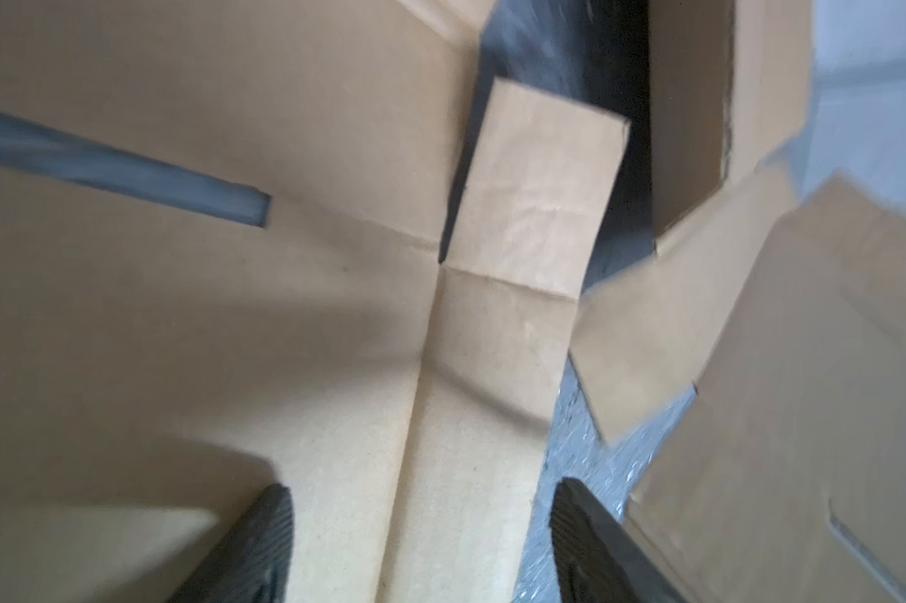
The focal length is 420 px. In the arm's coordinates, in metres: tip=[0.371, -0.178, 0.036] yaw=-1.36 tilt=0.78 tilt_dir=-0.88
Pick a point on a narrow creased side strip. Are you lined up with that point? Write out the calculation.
Narrow creased side strip: at (465, 468)
Going straight down, the gripper lands at: (358, 467)
Error right in the picture ≈ 0.029 m
Error up in the picture ≈ -0.007 m
Picture right, in the arm's axes = (cos(yaw), sin(yaw)) = (cos(-1.36), sin(-1.36)) = (0.209, -0.978)
Picture up, in the arm's axes = (-sin(yaw), cos(yaw)) = (0.978, 0.209)
Move = error right × picture right + error up × picture up = 0.029 × (0.209, -0.978) + (-0.007) × (0.978, 0.209) = (-0.001, -0.030) m
Target = tip + move = (0.371, -0.178) + (-0.001, -0.030) = (0.370, -0.208) m
Length of the move = √((-0.001)² + (-0.030)²) = 0.030 m
Lined up (within 0.02 m)? 0.030 ≥ 0.02, so no
